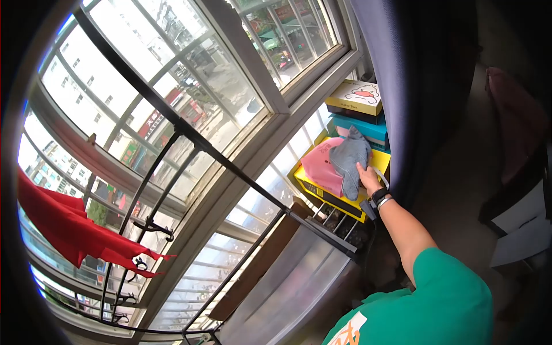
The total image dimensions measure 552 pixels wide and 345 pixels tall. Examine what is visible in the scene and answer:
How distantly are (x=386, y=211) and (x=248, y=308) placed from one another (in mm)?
641

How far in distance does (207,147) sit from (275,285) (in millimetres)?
573

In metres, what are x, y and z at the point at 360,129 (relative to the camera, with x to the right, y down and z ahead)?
(0.287, -0.199, 0.640)

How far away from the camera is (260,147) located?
523mm

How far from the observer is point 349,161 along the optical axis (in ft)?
1.885

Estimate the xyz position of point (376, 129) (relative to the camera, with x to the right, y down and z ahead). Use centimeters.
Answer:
(33.4, -18.8, 58.9)

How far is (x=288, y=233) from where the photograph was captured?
0.680 m

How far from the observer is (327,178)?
0.627m

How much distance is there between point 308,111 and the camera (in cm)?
58.9

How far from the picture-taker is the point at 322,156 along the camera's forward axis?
27.10 inches

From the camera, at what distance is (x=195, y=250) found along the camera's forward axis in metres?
0.495

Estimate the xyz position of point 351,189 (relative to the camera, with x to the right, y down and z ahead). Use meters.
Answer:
(0.202, 0.031, 0.533)

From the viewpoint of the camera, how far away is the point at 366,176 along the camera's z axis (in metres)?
0.493

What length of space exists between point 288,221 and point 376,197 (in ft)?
1.216

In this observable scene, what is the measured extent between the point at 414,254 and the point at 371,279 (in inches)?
24.00

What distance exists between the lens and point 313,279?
0.568m
